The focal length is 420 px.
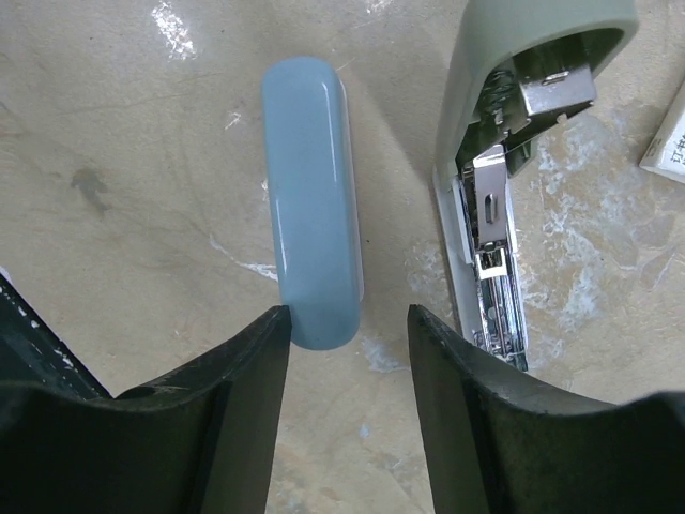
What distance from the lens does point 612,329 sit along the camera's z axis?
205 mm

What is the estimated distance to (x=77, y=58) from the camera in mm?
177

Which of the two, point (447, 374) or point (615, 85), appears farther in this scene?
point (615, 85)

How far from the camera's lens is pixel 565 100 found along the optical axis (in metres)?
0.077

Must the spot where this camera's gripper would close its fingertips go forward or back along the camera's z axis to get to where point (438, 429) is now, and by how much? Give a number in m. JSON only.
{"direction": "back", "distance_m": 0.053}

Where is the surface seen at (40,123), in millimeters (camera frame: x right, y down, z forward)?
(-139, -62, 186)

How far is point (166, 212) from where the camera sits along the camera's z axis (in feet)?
0.644

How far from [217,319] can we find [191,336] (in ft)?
0.059

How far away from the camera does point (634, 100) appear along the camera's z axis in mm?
173

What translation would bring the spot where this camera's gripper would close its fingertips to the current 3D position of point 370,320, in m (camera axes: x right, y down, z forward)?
(0.011, 0.010, 0.060)

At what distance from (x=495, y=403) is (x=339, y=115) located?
0.108 m

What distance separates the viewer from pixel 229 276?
0.205 m

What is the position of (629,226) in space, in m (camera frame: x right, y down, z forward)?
(0.127, -0.017, 0.189)

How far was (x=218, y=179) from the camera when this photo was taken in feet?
0.625

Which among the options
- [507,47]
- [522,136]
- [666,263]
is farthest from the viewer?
[666,263]

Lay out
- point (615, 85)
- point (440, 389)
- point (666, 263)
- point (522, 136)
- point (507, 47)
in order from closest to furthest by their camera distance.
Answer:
1. point (507, 47)
2. point (440, 389)
3. point (522, 136)
4. point (615, 85)
5. point (666, 263)

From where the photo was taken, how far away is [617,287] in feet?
0.652

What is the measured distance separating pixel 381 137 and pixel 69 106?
0.453 feet

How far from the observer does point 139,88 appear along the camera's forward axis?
7.06 inches

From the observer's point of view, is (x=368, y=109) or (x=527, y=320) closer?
(x=368, y=109)

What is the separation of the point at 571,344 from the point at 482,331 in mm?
53

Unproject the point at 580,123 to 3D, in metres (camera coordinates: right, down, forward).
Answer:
(0.097, -0.059, 0.177)

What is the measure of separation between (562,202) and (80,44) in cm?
21.9

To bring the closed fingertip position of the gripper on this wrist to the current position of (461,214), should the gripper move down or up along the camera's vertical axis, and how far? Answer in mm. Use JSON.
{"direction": "up", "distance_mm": 37}

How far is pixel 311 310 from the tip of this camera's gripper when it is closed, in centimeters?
1.2

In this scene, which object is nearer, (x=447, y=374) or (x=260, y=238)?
(x=447, y=374)

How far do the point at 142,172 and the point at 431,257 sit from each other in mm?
139
